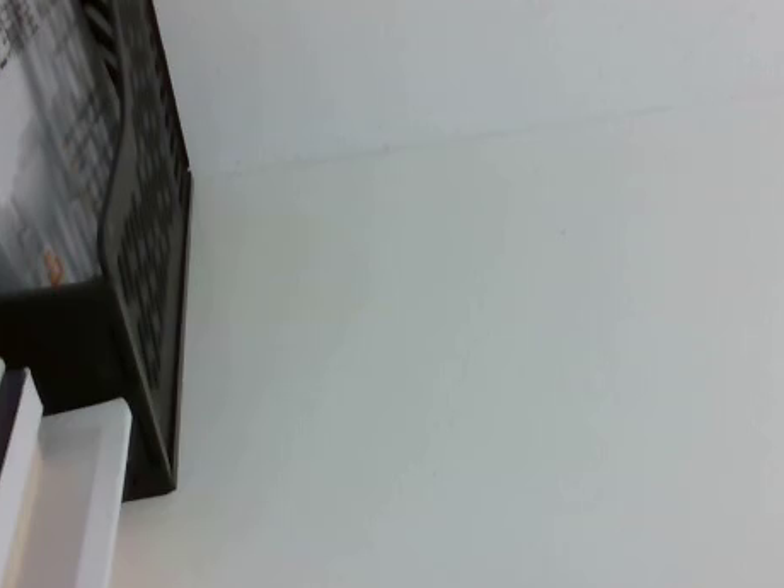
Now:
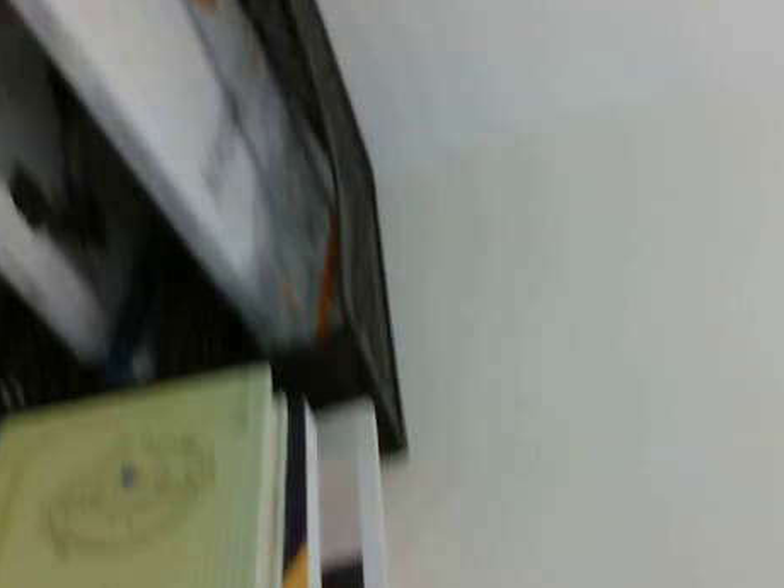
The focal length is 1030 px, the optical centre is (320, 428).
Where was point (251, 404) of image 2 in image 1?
out of view
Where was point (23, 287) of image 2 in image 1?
out of view
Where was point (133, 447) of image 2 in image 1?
out of view
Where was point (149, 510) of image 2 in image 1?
out of view
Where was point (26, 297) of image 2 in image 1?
out of view
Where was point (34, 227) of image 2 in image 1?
out of view
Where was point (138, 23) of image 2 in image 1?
out of view
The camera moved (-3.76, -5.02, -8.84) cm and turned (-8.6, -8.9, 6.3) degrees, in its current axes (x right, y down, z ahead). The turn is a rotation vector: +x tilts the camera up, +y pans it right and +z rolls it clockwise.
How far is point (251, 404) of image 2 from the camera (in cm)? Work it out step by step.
In image 1: out of view, so can't triangulate
Depth by eye ~ 38.1 cm
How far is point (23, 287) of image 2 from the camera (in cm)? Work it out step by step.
In image 1: out of view, so can't triangulate
Depth by eye ~ 46.6 cm
